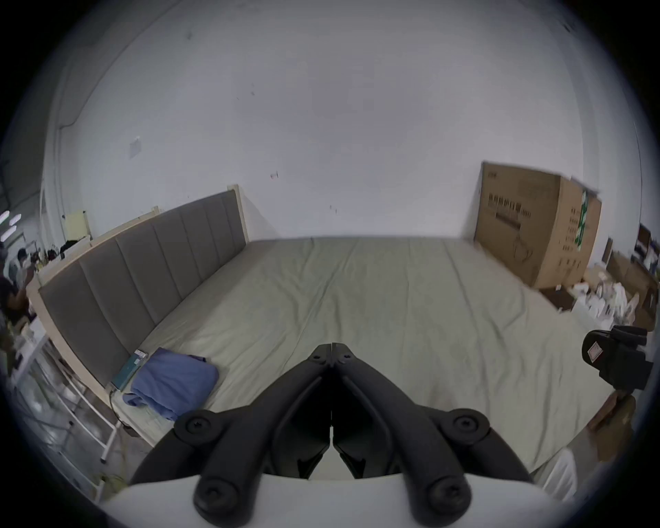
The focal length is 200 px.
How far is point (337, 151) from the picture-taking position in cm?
94.5

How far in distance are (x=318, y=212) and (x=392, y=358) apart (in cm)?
90.8

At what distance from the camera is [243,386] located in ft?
1.146

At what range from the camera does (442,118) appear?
0.767 metres

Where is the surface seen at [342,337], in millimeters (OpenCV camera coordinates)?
(32, 184, 478)

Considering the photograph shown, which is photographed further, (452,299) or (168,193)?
(168,193)

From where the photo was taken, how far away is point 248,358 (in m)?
0.424

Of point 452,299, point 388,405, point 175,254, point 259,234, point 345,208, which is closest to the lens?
point 388,405

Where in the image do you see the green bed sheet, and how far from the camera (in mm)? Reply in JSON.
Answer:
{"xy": [374, 303], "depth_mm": 589}

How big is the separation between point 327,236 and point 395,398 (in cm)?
113.5

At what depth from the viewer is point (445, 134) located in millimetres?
813

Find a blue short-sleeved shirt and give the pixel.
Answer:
(174, 377)

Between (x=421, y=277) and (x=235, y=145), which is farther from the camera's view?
(x=235, y=145)

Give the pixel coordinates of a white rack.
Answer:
(81, 411)

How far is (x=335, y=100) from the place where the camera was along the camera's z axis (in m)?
0.802

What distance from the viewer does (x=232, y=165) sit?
3.334 feet

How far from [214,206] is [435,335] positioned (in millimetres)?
1075

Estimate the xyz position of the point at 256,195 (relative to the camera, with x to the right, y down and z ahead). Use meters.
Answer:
(-0.451, -0.426, 1.098)

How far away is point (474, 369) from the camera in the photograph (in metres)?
0.331

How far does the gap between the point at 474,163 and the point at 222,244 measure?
151.6 cm
